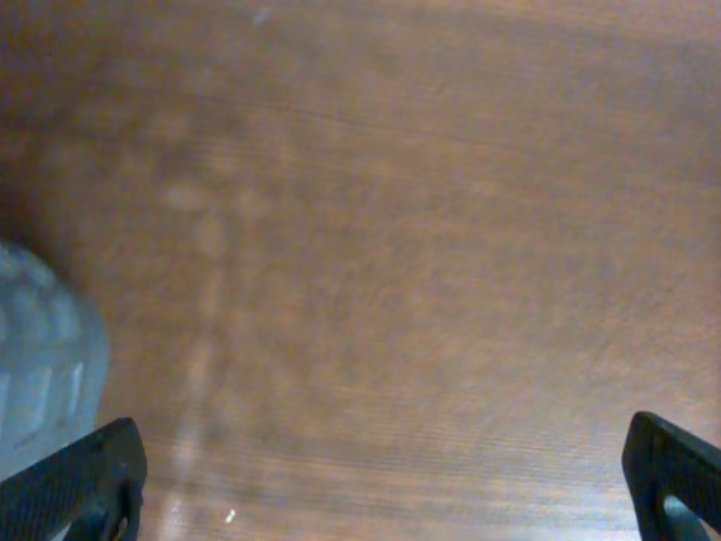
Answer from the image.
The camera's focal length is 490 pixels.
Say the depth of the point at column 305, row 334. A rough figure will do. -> about 0.25 m
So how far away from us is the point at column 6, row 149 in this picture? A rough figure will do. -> about 0.26 m
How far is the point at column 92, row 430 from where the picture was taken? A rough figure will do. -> about 0.24 m
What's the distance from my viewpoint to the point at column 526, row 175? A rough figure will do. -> about 0.25 m
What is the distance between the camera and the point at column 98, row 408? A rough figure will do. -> about 0.24 m
